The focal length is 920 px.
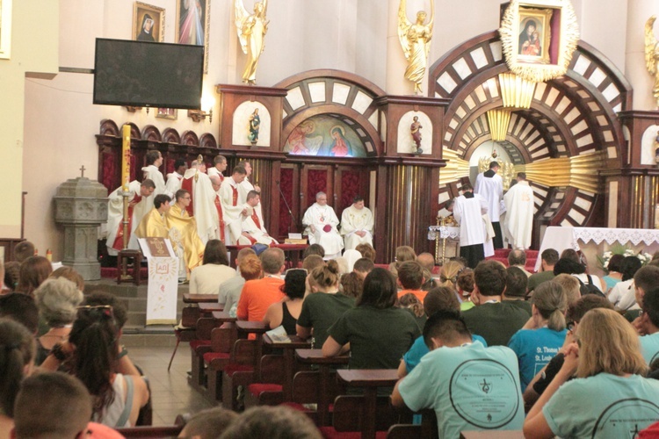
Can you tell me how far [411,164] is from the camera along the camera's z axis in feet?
55.0

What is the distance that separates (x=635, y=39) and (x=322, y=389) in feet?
49.4

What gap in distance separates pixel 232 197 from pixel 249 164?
0.94m

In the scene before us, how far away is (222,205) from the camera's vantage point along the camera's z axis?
47.2ft

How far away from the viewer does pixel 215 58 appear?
639 inches

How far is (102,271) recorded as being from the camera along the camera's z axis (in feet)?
43.0

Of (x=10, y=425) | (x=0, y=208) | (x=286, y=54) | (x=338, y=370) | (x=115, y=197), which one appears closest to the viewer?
(x=10, y=425)

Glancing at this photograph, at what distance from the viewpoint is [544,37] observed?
18.1 m

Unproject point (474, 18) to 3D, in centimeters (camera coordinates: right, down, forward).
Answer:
(308, -425, 1942)

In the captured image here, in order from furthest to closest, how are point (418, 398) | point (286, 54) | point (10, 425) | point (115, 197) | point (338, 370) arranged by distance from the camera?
1. point (286, 54)
2. point (115, 197)
3. point (338, 370)
4. point (418, 398)
5. point (10, 425)

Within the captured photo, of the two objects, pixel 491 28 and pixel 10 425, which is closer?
pixel 10 425

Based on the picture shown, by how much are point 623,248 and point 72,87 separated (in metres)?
8.21

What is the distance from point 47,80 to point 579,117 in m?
10.9

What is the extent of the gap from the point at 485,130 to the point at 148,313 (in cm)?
1025

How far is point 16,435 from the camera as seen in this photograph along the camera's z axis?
7.78 feet

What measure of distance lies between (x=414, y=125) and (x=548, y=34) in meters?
3.68

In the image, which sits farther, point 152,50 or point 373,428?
point 152,50

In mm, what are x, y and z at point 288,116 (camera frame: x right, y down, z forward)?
(-738, -1864, 16547)

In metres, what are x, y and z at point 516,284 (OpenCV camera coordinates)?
(1.17, 0.40, 5.73)

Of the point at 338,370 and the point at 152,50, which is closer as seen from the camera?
the point at 338,370

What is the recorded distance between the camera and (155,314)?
11.1 m

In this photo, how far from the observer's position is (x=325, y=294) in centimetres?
596

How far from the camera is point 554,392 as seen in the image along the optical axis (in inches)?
140
